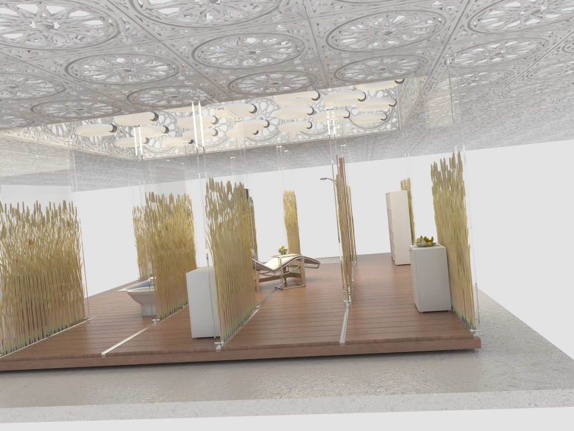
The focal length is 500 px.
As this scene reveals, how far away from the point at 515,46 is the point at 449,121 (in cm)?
131

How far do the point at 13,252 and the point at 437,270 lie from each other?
192 inches

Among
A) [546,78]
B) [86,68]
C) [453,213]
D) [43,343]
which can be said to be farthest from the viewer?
[546,78]

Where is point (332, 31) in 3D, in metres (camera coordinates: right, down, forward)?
(0.39, -1.57, 4.23)

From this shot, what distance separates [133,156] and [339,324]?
7938 millimetres

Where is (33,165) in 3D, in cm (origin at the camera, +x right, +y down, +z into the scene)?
(-318, -63, 624)

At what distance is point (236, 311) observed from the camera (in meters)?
5.66

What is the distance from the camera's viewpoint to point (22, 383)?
4989 millimetres

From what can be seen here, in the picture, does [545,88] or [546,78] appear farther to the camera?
[545,88]

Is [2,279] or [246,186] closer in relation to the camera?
[2,279]

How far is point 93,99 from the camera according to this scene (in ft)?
18.8

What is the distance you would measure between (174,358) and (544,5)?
465cm

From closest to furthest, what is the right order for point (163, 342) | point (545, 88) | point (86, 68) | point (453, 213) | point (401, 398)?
point (401, 398)
point (86, 68)
point (453, 213)
point (163, 342)
point (545, 88)

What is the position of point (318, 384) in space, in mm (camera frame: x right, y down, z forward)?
(267, 1418, 4184)

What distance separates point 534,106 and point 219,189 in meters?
6.77

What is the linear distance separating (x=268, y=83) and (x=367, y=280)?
3.99 meters

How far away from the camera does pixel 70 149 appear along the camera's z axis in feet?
23.2

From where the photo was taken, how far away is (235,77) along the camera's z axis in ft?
17.7

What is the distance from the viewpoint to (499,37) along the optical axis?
4847 mm

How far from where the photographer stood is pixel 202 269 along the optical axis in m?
5.65

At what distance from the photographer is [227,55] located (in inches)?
183

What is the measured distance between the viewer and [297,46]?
179 inches

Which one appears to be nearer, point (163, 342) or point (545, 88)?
point (163, 342)
